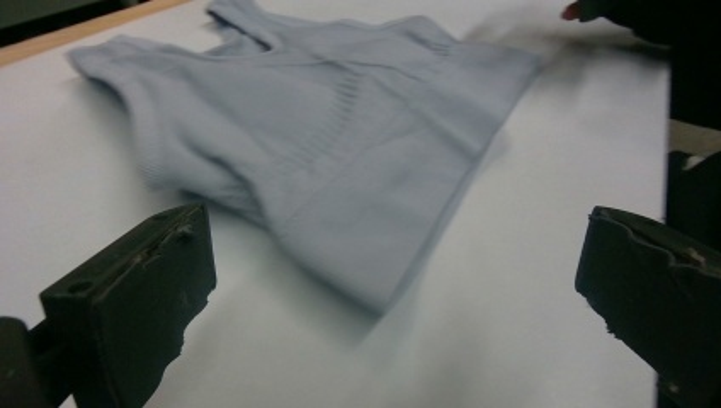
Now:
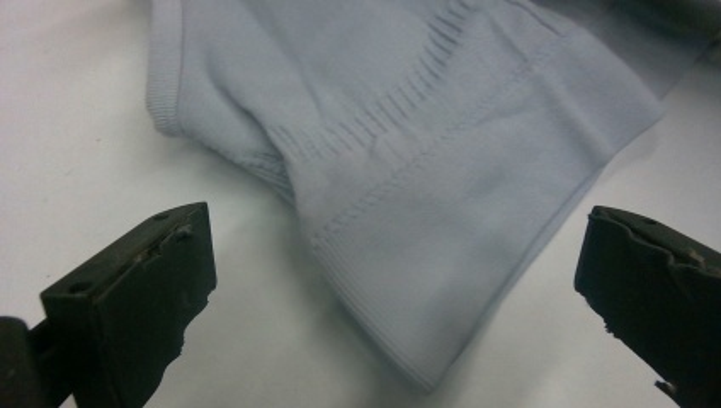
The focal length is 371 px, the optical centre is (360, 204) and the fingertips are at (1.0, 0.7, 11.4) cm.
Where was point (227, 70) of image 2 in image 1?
[195, 136]
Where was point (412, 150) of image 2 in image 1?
[339, 166]
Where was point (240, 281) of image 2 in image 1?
[228, 284]
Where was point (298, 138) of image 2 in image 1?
[257, 168]
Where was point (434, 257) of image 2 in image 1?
[369, 229]
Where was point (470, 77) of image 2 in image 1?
[369, 116]
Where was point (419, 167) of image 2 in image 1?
[346, 175]
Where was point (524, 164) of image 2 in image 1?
[421, 165]
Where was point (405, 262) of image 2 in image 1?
[349, 234]
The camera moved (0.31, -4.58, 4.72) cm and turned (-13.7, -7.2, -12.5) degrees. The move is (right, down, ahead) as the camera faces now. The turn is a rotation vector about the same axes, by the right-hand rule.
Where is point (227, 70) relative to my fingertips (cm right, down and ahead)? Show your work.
In image 1: (195, 136)
Lens distortion: small
With the camera's turn undone = (195, 136) rotated by (13.7, 7.2, 12.5) degrees = (265, 13)
Disparity in y = 13 − 70 = -57 px
Pixels from centre = 13 − 204 = -191 px
Depth = (focal length × move down − pixels from centre × move ahead) ÷ disparity = (371 × (-4.58) − (-191) × 4.72) ÷ (-57) = (-1699.18 − (-901.52)) ÷ (-57) = -797.66 ÷ (-57) = 14.0 cm
Right of the camera = (x − centre x) × depth ÷ focal length = (227 − 360) × 14.0 ÷ 371 = -5.0 cm
Down from the camera = (y − centre y) × depth ÷ focal length = (70 − 204) × 14.0 ÷ 371 = -5.1 cm
Offset = (right, down, depth) − fingertips = (-5.0, -5.1, 14.0) − (1.0, 0.7, 11.4) = (-6.0, -5.8, 2.6) cm
Between the fingers? no
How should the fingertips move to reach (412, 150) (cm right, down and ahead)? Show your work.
In image 1: (339, 166)
Lens distortion: small
With the camera's turn undone = (339, 166) rotated by (13.7, 7.2, 12.5) degrees = (405, 74)
Disparity in y = 74 − 150 = -76 px
Pixels from centre = 74 − 204 = -130 px
Depth = (focal length × move down − pixels from centre × move ahead) ÷ disparity = (371 × (-4.58) − (-130) × 4.72) ÷ (-76) = (-1699.18 − (-613.6)) ÷ (-76) = -1085.58 ÷ (-76) = 14.3 cm
Right of the camera = (x − centre x) × depth ÷ focal length = (412 − 360) × 14.3 ÷ 371 = 2.0 cm
Down from the camera = (y − centre y) × depth ÷ focal length = (150 − 204) × 14.3 ÷ 371 = -2.1 cm
Offset = (right, down, depth) − fingertips = (2.0, -2.1, 14.3) − (1.0, 0.7, 11.4) = (1.0, -2.8, 2.9) cm
Between the fingers? no
